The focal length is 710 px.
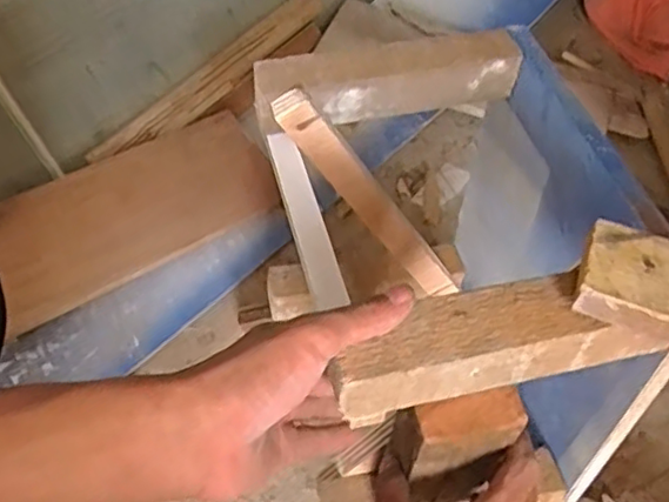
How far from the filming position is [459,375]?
0.37 meters

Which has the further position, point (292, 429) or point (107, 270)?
point (107, 270)

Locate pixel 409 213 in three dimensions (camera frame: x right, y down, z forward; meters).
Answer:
(0.094, -0.047, 0.887)

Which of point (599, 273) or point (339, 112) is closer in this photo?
point (599, 273)

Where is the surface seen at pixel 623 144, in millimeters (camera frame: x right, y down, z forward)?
(395, -146, 967)

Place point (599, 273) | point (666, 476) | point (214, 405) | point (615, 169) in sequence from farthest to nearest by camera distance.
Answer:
point (666, 476)
point (615, 169)
point (599, 273)
point (214, 405)

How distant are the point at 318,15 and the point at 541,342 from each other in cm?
80.8

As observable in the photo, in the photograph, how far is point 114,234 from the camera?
79.1cm

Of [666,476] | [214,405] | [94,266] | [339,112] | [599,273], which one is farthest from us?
[94,266]

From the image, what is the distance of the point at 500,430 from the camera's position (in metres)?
0.39

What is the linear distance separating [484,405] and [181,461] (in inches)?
6.60

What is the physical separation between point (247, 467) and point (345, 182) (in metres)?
0.28

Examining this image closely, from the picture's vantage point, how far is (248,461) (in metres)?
0.33

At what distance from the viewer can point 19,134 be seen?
0.83m

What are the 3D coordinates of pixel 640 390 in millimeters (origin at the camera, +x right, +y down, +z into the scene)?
(194, 89, 449)

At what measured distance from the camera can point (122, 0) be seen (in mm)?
898

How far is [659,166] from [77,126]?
0.74 metres

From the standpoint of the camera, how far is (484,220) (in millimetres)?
664

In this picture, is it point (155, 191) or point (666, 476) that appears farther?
point (155, 191)

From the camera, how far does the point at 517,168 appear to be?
58.5 cm

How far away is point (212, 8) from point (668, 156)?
64.1cm

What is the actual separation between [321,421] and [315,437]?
0.64 inches

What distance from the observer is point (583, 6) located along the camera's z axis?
3.835 feet
